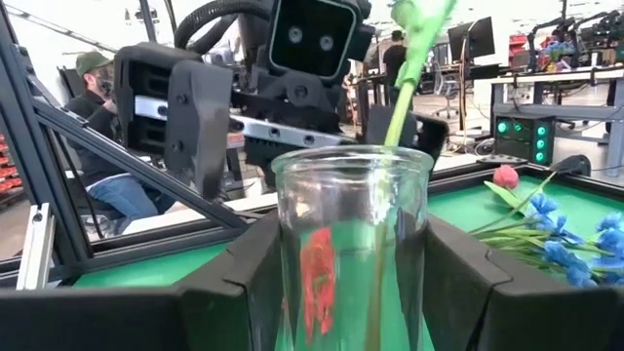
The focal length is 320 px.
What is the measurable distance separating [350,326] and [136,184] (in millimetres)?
2109

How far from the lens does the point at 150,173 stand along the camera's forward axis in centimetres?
42.0

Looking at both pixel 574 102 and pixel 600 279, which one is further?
pixel 574 102

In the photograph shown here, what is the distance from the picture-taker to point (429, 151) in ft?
0.610

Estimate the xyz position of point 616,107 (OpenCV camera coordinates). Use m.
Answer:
(2.319, -0.493, 2.360)

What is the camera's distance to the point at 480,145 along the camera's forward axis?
3.378 m

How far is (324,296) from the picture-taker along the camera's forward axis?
0.079 m

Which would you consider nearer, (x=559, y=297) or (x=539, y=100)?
(x=559, y=297)

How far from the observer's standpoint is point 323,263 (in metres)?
0.080

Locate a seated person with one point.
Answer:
(97, 127)

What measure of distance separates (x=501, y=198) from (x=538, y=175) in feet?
0.365

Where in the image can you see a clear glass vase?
(351, 254)

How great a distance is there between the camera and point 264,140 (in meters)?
0.185

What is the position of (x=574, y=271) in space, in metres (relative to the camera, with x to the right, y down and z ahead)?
(0.218, 0.081, 0.256)

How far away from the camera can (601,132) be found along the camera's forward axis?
103.13 inches

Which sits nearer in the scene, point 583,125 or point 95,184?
point 95,184

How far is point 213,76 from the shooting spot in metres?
0.145

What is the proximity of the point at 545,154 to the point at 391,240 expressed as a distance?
11.282ft

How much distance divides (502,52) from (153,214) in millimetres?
3670
